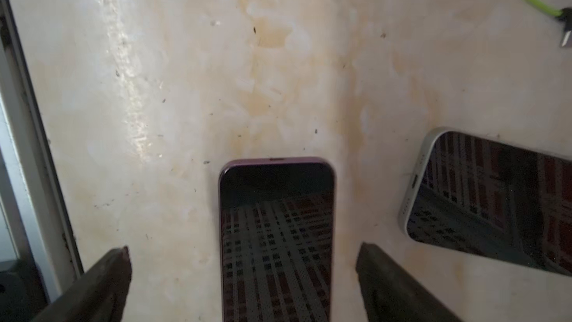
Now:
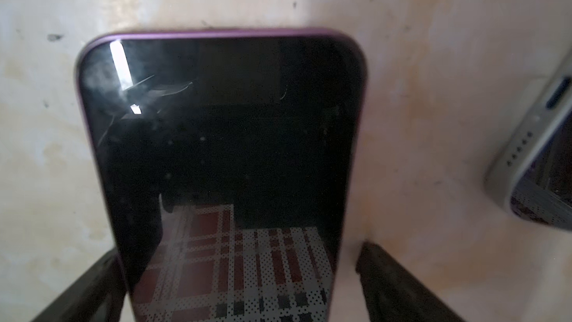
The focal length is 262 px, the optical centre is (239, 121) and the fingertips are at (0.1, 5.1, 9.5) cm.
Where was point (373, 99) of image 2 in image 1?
[339, 184]
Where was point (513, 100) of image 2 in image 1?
[399, 184]
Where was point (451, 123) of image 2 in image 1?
[375, 195]
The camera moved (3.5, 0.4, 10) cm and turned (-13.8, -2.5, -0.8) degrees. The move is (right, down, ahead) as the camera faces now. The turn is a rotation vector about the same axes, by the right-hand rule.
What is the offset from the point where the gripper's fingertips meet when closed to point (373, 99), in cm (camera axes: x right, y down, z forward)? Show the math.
Match in image 1: (339, 184)
Lens distortion: small
With the camera's turn undone = (339, 184) rotated by (13.8, 2.5, 0.8) degrees = (349, 122)
Parallax in x = 349 - 373 = -24 px
Pixels from centre = 349 - 239 = 110 px
Depth = (focal length * move right - pixels from centre * move ahead) / parallax = (262 * 3.5 - 110 * 10) / (-24) = (917 - 1100) / (-24) = -183 / (-24) = 7.6 cm
Right of the camera = (x - centre x) * depth / focal length = (373 - 239) * 7.6 / 262 = 3.9 cm
Down from the camera = (y - centre y) * depth / focal length = (99 - 121) * 7.6 / 262 = -0.6 cm
From the fingertips = (right, down, depth) - fingertips = (3.9, -0.6, 7.6) - (0.1, 5.1, 9.5) = (3.8, -5.7, -1.9) cm
Is that point where the fingertips would close? no
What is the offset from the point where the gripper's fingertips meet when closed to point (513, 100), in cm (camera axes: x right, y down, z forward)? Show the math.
Match in image 1: (399, 184)
Lens distortion: small
With the camera's turn undone = (399, 184) rotated by (13.8, 2.5, 0.8) degrees = (410, 123)
Parallax in x = 410 - 513 = -103 px
Pixels from centre = 410 - 239 = 171 px
Depth = (focal length * move right - pixels from centre * move ahead) / parallax = (262 * 3.5 - 171 * 10) / (-103) = (917 - 1710) / (-103) = -793 / (-103) = 7.7 cm
Right of the camera = (x - centre x) * depth / focal length = (513 - 239) * 7.7 / 262 = 8.1 cm
Down from the camera = (y - centre y) * depth / focal length = (100 - 121) * 7.7 / 262 = -0.6 cm
From the fingertips = (right, down, depth) - fingertips = (8.1, -0.6, 7.7) - (0.1, 5.1, 9.5) = (8.0, -5.7, -1.8) cm
Is that point where the fingertips would close? no
